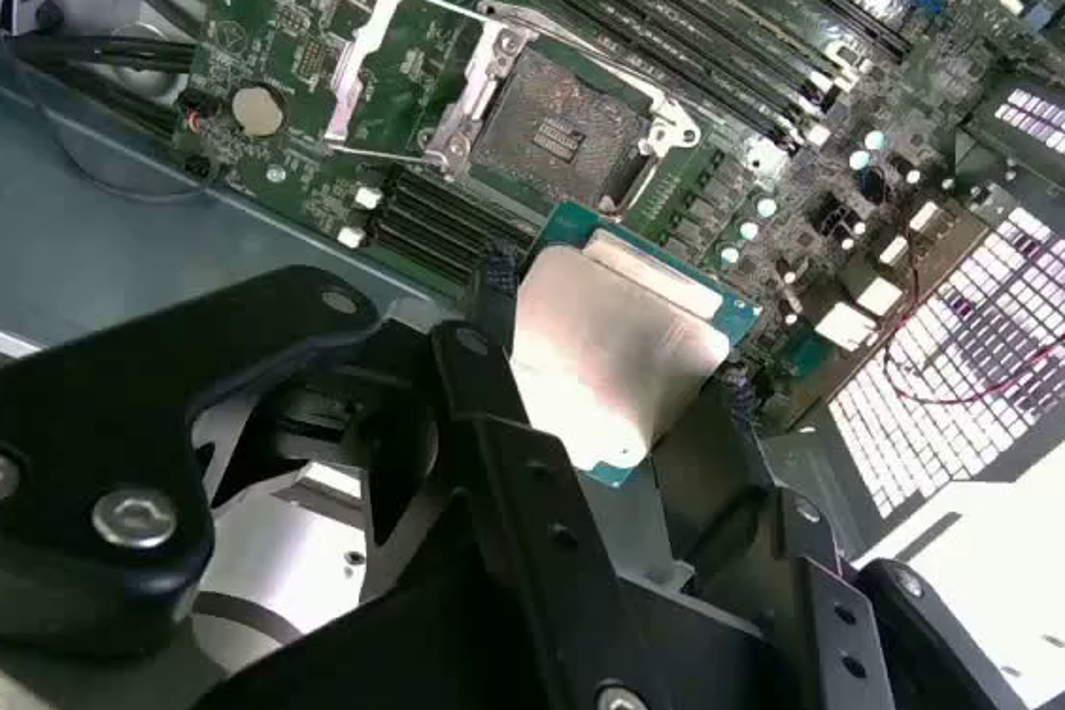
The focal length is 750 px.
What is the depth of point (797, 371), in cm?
36.9
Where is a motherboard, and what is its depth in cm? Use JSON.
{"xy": [756, 112], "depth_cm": 30.4}
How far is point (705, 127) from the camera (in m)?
0.309
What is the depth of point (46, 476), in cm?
6.2
